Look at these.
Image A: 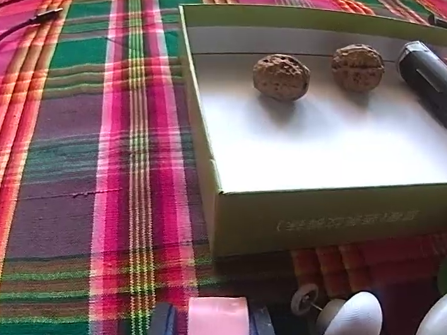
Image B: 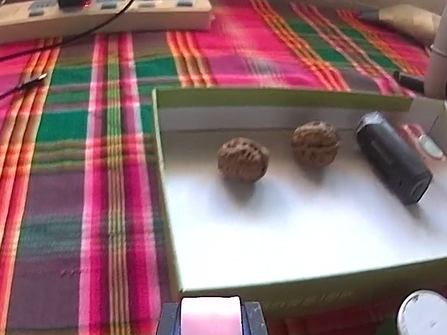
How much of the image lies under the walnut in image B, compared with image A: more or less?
Less

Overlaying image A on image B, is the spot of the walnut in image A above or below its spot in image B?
Above

